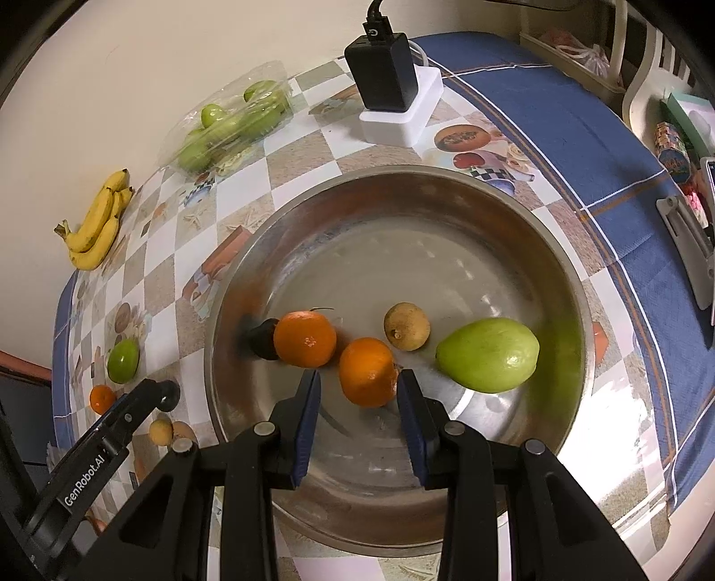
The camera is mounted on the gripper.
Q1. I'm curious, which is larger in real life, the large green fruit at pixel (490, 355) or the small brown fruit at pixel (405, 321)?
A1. The large green fruit.

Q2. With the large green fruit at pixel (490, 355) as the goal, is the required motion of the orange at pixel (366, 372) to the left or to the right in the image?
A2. Right.

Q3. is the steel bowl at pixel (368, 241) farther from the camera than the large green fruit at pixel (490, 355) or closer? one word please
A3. Farther.

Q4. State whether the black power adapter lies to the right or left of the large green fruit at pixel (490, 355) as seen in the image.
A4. Left.

